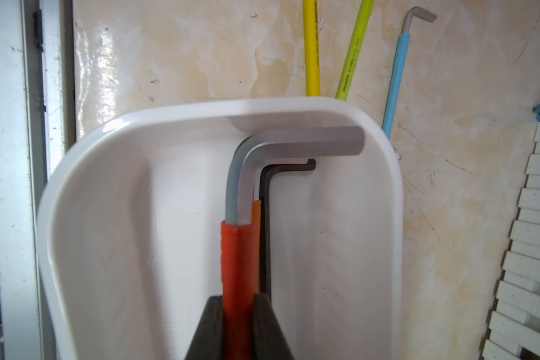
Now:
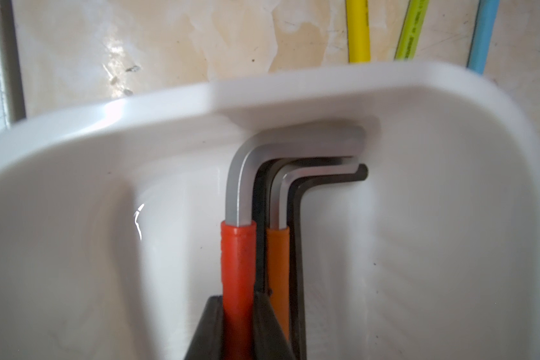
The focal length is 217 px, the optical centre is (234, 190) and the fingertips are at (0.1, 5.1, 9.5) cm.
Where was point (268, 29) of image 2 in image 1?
[251, 61]
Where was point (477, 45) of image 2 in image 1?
[393, 84]
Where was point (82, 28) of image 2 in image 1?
[121, 51]
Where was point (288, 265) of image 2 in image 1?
[259, 227]
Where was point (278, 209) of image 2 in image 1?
[253, 186]
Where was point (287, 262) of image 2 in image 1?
[258, 225]
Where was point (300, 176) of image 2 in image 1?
[270, 163]
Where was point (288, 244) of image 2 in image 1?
[259, 212]
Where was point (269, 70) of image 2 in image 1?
[251, 89]
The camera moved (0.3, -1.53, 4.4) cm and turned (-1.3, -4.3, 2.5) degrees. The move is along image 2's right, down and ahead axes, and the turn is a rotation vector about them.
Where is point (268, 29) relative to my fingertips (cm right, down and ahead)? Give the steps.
In image 1: (251, 61)
Lens distortion: small, but non-square pixels can throw off triangulation
Depth ~ 10.6 cm
Right of the camera ~ 1.7 cm
Down from the camera ~ -7.4 cm
From the fingertips = (right, down, depth) - fingertips = (1.7, -7.4, 10.6) - (0.1, 5.1, 9.5) = (1.6, -12.5, 1.1) cm
Between the fingers? no
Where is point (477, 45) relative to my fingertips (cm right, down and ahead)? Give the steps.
In image 1: (393, 84)
Lens distortion: small
With the camera's turn undone = (393, 84) rotated by (1.3, 4.3, -2.5) degrees = (416, 63)
Shift in x = 416 - 477 = -61 px
Pixels from centre = 416 - 234 = 182 px
Depth = (focal length * move right - pixels from centre * move ahead) / shift = (217 * 0.3 - 182 * 4.4) / (-61) = (65.1 - 800.8) / (-61) = -735.7 / (-61) = 12.1 cm
Right of the camera ~ 13.7 cm
Down from the camera ~ -7.6 cm
From the fingertips = (right, down, depth) - fingertips = (13.7, -7.6, 12.1) - (0.1, 5.1, 9.5) = (13.6, -12.7, 2.6) cm
Between the fingers? no
